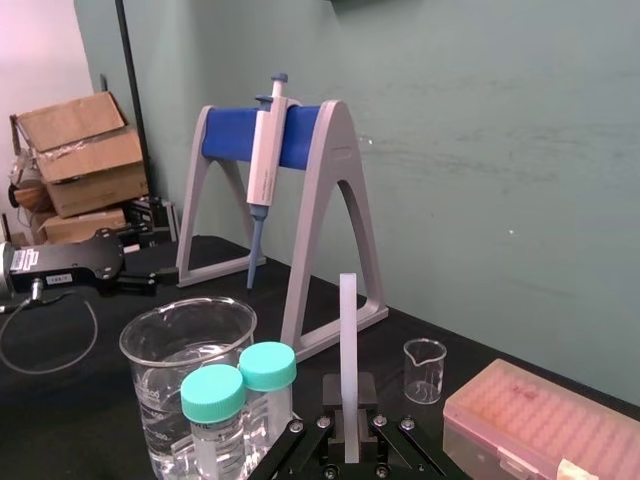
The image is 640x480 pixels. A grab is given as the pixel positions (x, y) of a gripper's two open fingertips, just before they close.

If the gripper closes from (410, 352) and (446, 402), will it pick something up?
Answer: Yes

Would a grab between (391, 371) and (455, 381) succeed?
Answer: Yes

